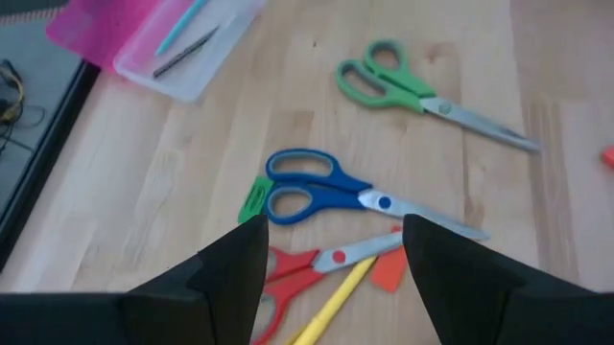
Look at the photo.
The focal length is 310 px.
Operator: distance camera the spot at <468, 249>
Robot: 3.0 inches
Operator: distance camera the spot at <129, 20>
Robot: 17.8 inches
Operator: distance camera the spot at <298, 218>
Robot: 10.7 inches
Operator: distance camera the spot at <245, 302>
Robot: 3.2 inches
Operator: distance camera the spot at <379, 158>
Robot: 11.1 inches
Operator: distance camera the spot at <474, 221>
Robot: 9.4 inches
